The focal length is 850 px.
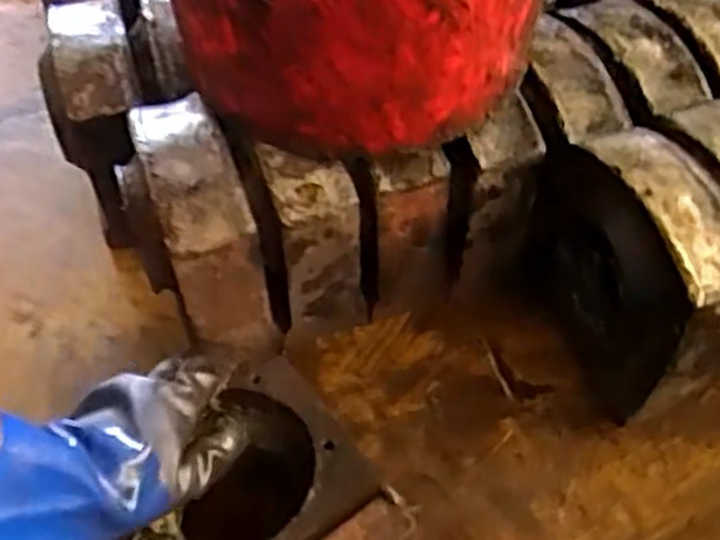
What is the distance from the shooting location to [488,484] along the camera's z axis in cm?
65.1

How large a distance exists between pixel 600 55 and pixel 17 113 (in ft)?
2.097

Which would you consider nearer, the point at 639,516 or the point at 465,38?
the point at 465,38

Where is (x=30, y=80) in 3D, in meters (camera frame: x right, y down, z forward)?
(-0.392, -0.225, 1.014)

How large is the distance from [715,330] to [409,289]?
252 millimetres

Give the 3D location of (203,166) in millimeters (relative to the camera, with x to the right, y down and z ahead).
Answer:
(-113, -75, 615)

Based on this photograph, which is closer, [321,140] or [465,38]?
[465,38]

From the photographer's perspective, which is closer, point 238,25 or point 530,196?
point 238,25

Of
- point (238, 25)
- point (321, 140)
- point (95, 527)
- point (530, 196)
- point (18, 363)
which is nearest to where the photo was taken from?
point (95, 527)

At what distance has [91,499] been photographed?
489mm

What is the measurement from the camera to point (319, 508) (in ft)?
1.827

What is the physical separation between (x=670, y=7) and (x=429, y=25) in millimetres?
305

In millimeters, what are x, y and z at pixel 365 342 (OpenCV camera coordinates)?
(5, 64, 745)

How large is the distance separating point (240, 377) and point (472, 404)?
199 mm

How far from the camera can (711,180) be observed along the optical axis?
0.588 m

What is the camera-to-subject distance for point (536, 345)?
741 mm

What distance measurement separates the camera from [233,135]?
25.24 inches

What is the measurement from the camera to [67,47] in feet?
2.336

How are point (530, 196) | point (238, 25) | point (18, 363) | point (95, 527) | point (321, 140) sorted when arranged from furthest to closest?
point (18, 363) > point (530, 196) > point (321, 140) > point (238, 25) > point (95, 527)

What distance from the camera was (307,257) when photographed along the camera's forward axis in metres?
0.644

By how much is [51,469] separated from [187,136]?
270 millimetres

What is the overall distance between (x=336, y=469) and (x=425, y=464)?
0.105 m

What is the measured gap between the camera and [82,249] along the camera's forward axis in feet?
2.686
